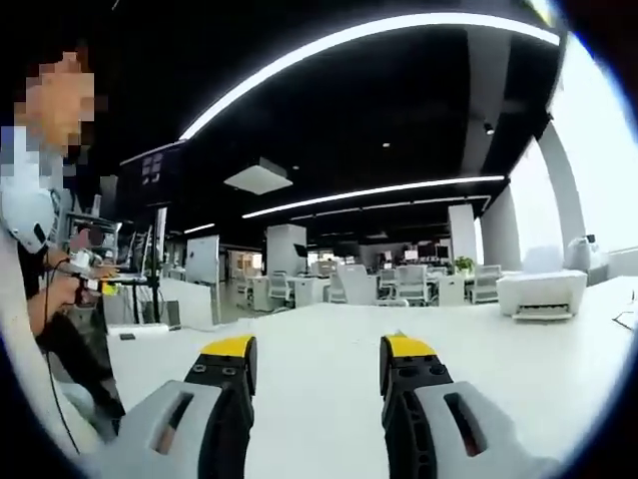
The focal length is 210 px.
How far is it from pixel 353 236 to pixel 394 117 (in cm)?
330.9

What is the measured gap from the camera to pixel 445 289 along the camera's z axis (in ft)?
8.405

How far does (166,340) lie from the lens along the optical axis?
0.430 m

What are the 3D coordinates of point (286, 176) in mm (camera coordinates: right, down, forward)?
(-556, -1092, 3540)

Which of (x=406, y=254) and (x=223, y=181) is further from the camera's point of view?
(x=406, y=254)

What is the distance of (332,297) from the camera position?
359.6cm

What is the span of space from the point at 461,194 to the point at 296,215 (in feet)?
13.497

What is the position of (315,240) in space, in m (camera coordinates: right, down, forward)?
(-0.078, 0.013, 5.505)

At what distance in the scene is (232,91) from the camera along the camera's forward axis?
152.2cm

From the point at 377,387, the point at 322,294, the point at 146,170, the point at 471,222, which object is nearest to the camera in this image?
the point at 377,387

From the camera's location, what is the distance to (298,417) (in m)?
0.220

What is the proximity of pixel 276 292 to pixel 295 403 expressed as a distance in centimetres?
392.8

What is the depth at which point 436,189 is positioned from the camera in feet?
14.180

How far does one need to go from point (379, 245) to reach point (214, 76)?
4.849m

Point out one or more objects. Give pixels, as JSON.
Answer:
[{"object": "person", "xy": [43, 250]}, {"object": "white printer", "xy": [541, 294]}]

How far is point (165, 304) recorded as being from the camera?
160.7 centimetres

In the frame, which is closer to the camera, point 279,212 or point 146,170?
point 146,170

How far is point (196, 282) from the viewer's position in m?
2.514
